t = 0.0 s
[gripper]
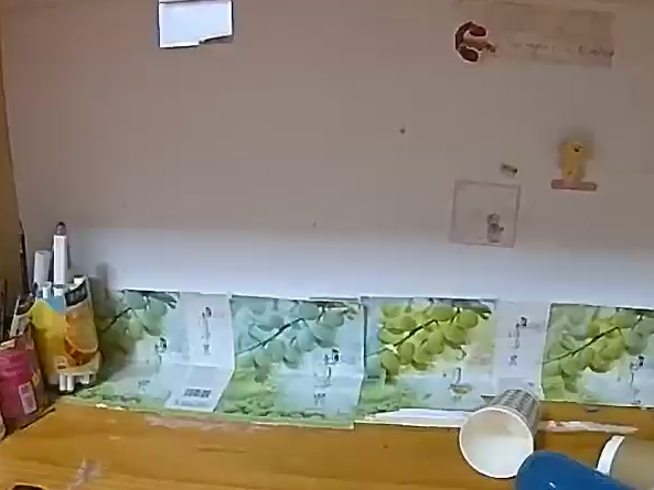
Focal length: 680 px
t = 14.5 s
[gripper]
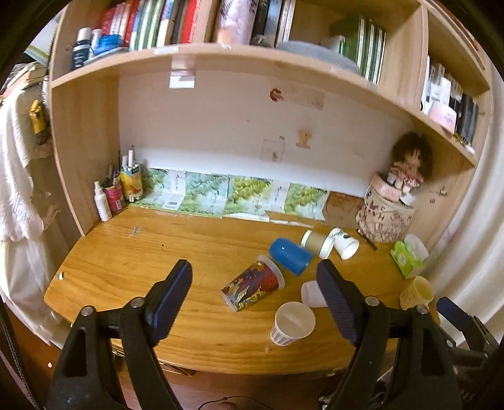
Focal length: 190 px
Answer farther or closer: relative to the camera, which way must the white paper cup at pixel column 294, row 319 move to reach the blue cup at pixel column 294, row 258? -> farther
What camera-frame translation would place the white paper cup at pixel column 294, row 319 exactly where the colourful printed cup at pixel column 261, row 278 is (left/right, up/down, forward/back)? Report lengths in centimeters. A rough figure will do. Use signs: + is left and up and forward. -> 6, 6, 7
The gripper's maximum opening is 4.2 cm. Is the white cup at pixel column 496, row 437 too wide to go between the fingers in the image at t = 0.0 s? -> yes
